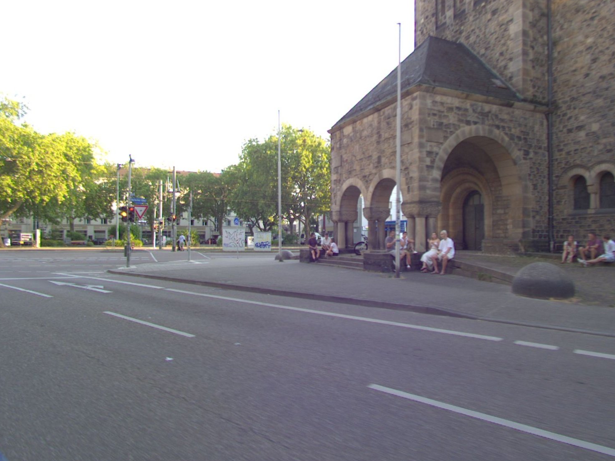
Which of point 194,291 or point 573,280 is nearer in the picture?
point 573,280

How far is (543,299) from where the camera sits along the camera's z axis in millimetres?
9139

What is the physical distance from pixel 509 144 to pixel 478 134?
1.75 m

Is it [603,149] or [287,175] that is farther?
[287,175]

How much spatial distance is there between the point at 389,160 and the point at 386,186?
1.44 m

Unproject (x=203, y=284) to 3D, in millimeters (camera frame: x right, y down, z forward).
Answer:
(-3369, 1678, 13337)

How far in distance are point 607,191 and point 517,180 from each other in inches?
126

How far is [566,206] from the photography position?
57.5ft

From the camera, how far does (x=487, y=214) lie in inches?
753

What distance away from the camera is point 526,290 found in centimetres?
943

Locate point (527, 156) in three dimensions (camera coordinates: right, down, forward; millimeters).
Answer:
(9200, -3026, 17479)

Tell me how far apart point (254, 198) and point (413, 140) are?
55.3 meters

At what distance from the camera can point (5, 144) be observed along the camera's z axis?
5133 centimetres

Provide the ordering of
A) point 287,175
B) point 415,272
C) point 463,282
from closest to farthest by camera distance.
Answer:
point 463,282 → point 415,272 → point 287,175

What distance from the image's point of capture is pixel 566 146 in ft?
57.4

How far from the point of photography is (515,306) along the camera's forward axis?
839cm

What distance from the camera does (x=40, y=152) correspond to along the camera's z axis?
2041 inches

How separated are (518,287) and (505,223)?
30.7 feet

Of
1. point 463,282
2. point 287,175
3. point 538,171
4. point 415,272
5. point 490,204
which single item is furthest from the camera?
point 287,175

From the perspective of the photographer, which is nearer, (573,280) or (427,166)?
(573,280)

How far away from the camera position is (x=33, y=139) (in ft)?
178

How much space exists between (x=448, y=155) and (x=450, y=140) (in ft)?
1.95

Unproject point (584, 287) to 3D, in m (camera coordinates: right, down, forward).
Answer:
(6.70, 1.34, 10.13)
